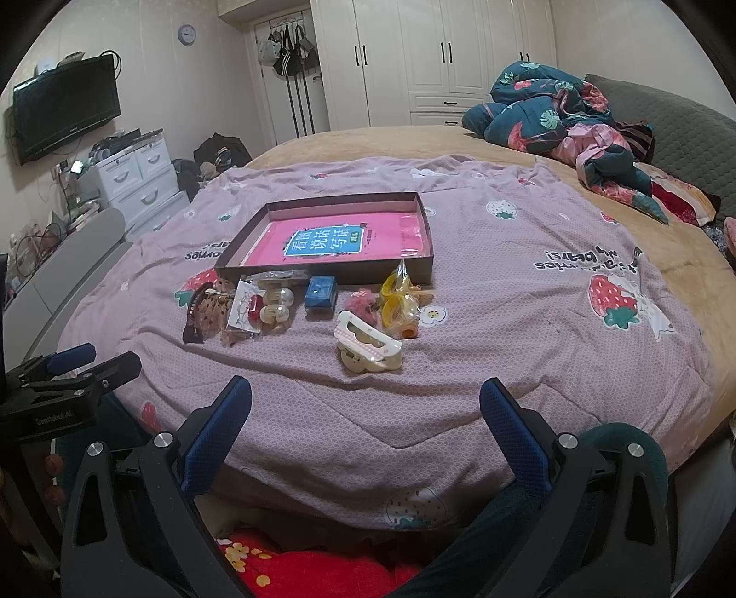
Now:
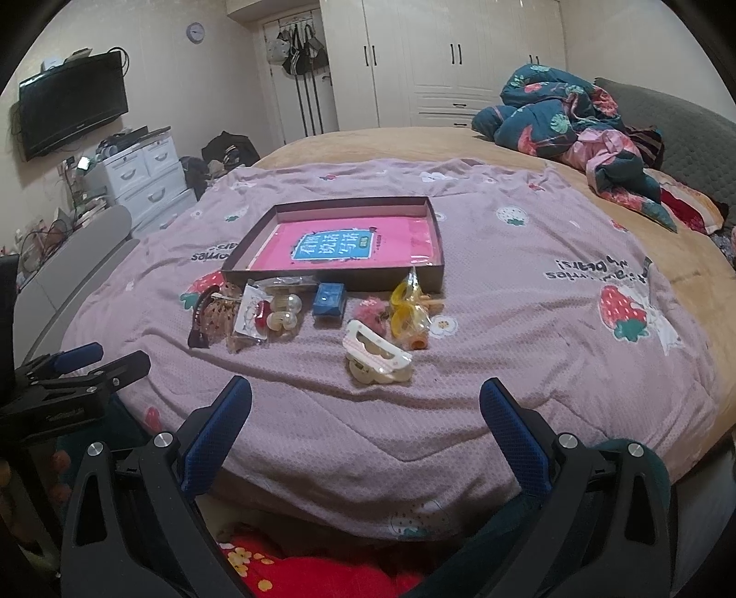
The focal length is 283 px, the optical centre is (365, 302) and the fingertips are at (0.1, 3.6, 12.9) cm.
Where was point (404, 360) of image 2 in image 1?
[394, 348]
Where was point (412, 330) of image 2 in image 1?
[402, 319]
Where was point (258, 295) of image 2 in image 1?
[251, 289]
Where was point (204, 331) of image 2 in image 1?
[198, 327]
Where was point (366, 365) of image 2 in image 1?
[358, 353]
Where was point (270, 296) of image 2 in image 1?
[262, 290]
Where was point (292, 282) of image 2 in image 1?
[284, 276]
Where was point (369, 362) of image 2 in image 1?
[360, 351]
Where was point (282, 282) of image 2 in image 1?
[274, 276]
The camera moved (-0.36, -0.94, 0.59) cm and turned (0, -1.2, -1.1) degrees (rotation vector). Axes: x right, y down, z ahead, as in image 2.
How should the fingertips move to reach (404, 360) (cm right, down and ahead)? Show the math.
In image 1: (394, 348)
Lens distortion: too large to triangulate
Estimated depth ≈ 23.9 cm
Right of the camera ≈ 3.4 cm
Down from the camera ≈ 5.1 cm
From the fingertips = (right, down, depth) - fingertips = (3.4, 5.1, 23.9) - (0.1, 3.6, 12.9) = (3.3, 1.5, 11.0) cm
Between the fingers? no
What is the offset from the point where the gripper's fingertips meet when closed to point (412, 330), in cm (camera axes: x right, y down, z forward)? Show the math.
In image 1: (402, 319)
Lens distortion: small
Without the rotation = (402, 319) rotated by (0, 1.2, 1.1) degrees = (408, 320)
Shift in y = 320 - 330 = -10 px
Pixels from centre = 320 - 302 = 18 px
Depth = (focal length * move down - pixels from centre * move ahead) / shift = (283 * (-0.94) - 18 * 0.59) / (-10) = (-266.02 - 10.62) / (-10) = -276.64 / (-10) = 27.7 cm
Right of the camera = (x - centre x) * depth / focal length = (412 - 365) * 27.7 / 283 = 4.6 cm
Down from the camera = (y - centre y) * depth / focal length = (330 - 302) * 27.7 / 283 = 2.7 cm
From the fingertips = (right, down, depth) - fingertips = (4.6, 2.7, 27.7) - (0.1, 3.6, 12.9) = (4.5, -0.9, 14.8) cm
Between the fingers? no
